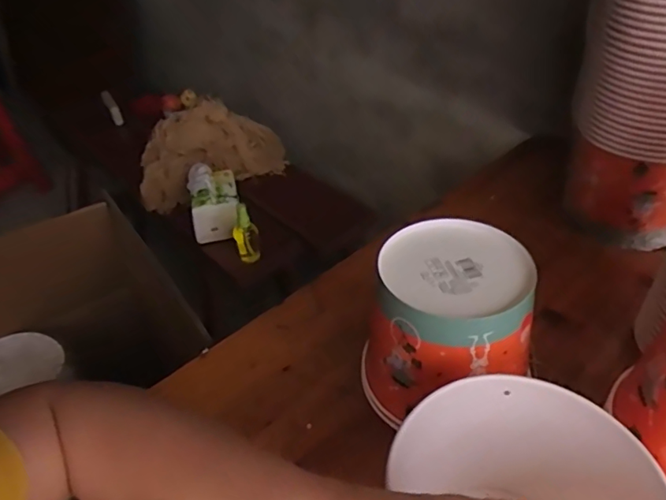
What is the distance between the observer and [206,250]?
105.1 cm

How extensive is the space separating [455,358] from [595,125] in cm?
36.4

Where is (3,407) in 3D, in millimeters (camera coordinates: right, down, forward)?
(-212, 101, 338)

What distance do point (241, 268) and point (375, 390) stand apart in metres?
0.624

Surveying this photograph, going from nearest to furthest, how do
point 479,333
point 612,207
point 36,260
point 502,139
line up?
1. point 479,333
2. point 612,207
3. point 36,260
4. point 502,139

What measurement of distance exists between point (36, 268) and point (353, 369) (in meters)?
0.648

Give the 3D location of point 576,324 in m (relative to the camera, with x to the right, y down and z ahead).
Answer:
(0.269, 0.082, 0.582)

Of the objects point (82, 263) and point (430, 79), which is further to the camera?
point (430, 79)

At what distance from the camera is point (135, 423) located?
32.9 centimetres

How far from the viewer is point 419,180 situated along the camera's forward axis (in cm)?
120.2

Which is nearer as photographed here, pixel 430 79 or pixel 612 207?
pixel 612 207

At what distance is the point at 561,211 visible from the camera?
74.0 cm

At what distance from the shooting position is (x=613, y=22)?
0.545m

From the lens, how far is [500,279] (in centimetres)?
43.9

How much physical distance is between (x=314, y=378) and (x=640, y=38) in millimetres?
477

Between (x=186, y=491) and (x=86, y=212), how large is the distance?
68.3 cm

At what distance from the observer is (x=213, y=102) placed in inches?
46.01

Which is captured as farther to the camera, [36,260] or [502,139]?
[502,139]

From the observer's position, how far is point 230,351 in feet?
1.899

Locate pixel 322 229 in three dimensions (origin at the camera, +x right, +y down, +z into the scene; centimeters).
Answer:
(-2.4, -5.0, 125.5)

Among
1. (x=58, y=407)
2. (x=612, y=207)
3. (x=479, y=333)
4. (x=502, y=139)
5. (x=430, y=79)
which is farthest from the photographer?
(x=430, y=79)

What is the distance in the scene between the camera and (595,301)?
2.002 ft

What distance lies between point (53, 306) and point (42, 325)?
4.7 cm
